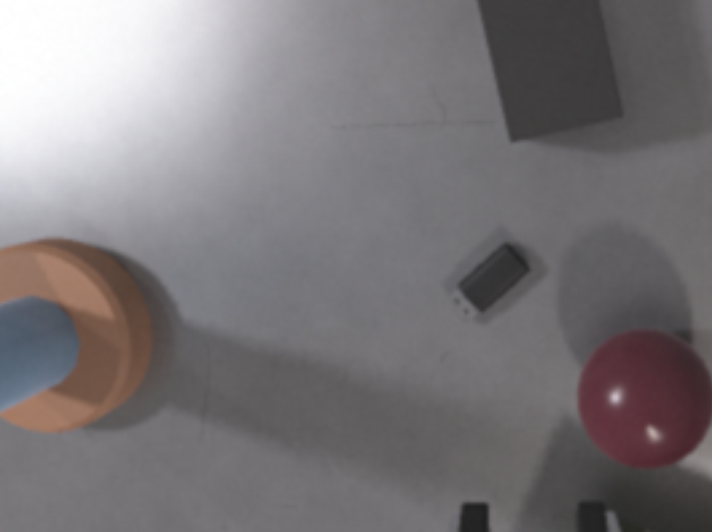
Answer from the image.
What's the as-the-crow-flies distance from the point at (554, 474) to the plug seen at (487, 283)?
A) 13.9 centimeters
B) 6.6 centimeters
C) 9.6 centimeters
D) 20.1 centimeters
C)
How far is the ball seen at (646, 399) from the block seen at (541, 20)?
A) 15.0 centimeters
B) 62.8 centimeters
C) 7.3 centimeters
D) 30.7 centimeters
A)
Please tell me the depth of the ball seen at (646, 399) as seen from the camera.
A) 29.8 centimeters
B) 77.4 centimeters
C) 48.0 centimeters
A)
